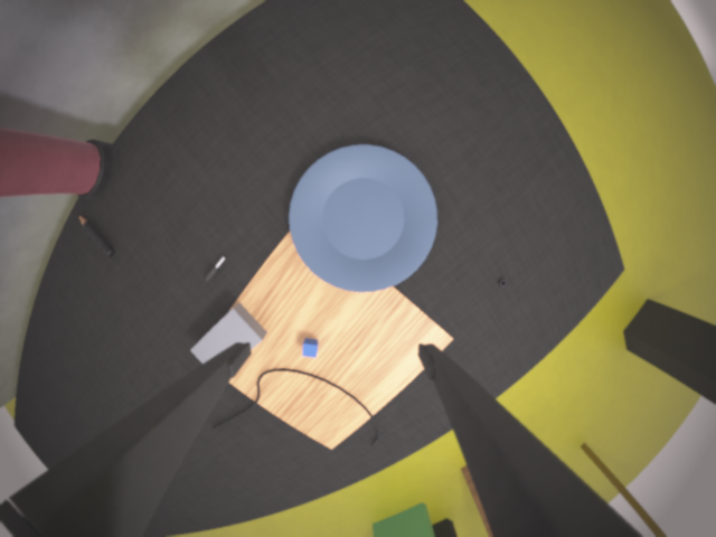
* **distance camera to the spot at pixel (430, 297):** 34 centimeters
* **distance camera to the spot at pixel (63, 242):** 31 centimeters
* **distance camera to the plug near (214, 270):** 32 centimeters
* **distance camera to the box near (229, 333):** 32 centimeters
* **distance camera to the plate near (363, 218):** 32 centimeters
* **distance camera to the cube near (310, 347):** 33 centimeters
